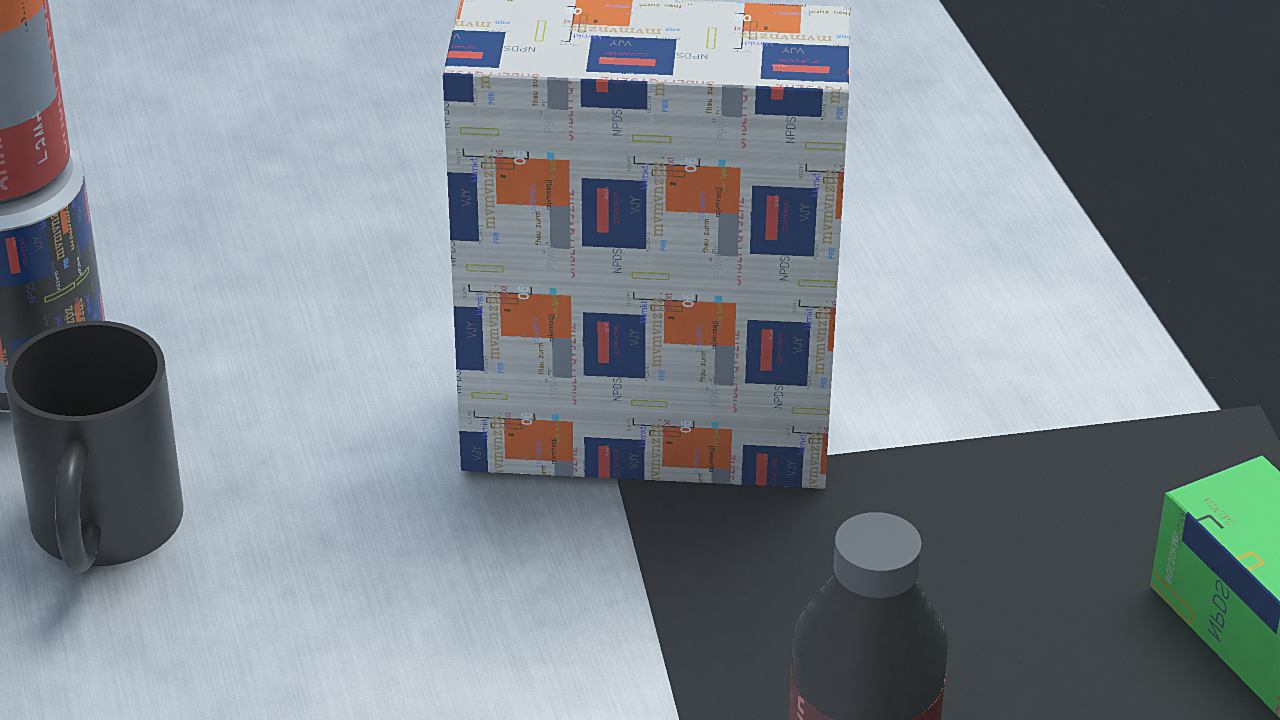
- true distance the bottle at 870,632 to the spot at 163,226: 0.54 meters
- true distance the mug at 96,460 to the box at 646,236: 0.24 meters
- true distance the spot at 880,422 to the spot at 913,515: 0.06 meters
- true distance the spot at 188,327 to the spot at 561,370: 0.22 meters
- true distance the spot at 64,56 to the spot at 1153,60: 1.79 meters
